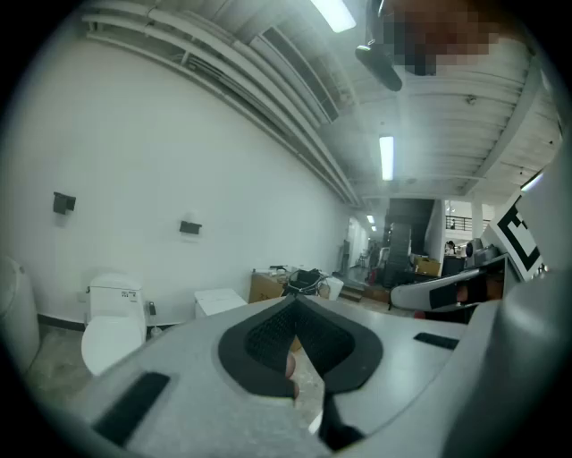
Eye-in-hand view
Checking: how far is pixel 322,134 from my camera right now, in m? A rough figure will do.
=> Its depth is about 1.9 m.
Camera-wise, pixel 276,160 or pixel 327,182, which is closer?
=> Should be pixel 276,160.
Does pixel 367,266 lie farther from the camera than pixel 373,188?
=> Yes.
